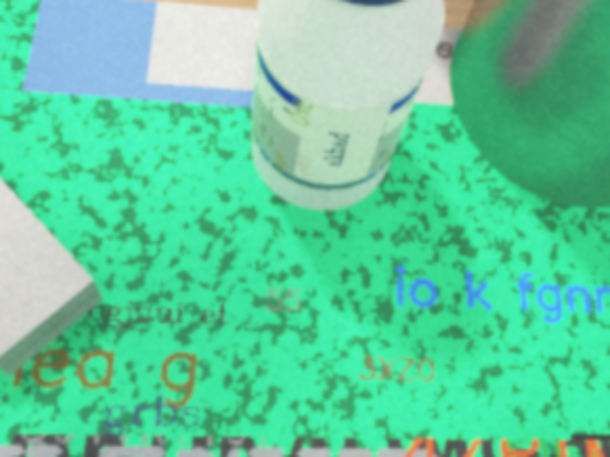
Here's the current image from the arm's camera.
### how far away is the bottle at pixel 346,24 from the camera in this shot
16.9 centimetres.

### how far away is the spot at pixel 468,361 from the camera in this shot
23.8 centimetres.

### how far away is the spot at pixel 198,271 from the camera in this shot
24.2 centimetres.

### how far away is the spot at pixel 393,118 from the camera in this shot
20.4 centimetres.

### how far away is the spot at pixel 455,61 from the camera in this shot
26.3 centimetres.

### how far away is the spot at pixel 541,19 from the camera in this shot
19.8 centimetres.

